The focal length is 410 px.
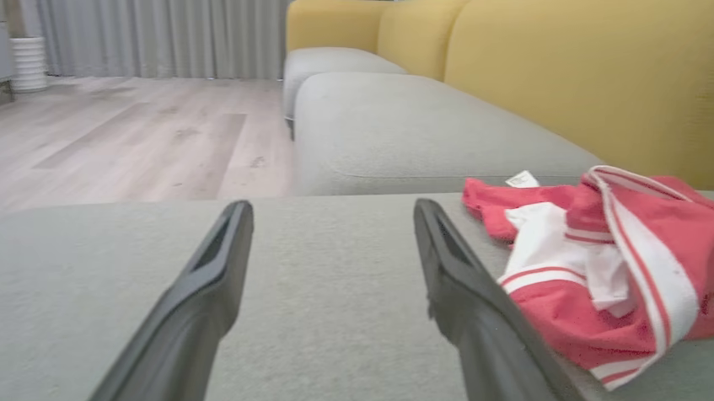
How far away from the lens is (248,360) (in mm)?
245

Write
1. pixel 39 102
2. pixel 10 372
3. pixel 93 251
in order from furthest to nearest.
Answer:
pixel 39 102 > pixel 93 251 > pixel 10 372

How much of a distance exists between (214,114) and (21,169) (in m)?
1.041

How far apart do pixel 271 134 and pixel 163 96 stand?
1152 mm

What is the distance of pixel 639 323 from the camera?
235mm

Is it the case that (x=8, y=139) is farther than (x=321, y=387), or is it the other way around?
(x=8, y=139)

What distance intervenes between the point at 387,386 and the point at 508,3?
131.7cm

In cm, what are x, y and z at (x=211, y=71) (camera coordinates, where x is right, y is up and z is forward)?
(-126.4, 112.5, 345.4)

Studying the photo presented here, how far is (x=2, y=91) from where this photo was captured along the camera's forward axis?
2.556 meters

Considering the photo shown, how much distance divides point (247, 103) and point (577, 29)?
6.754 ft

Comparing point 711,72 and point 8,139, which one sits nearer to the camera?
point 711,72

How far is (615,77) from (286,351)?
2.845ft

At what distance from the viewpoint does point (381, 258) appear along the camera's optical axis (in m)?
0.348

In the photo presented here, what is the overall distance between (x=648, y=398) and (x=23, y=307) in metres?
0.404

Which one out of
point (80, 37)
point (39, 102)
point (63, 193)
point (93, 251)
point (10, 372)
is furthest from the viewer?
point (80, 37)

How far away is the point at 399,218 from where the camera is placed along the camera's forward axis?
1.398 feet

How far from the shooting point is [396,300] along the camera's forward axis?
0.984ft

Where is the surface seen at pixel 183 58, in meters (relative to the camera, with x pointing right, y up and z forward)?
(-1.481, 1.215, 3.372)

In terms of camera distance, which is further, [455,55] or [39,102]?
[39,102]

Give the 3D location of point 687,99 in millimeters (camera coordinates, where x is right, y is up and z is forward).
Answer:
(549, 168, 694)

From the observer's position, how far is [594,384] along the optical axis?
0.247 m

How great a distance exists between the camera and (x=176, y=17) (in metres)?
3.243

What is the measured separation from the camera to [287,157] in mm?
1690
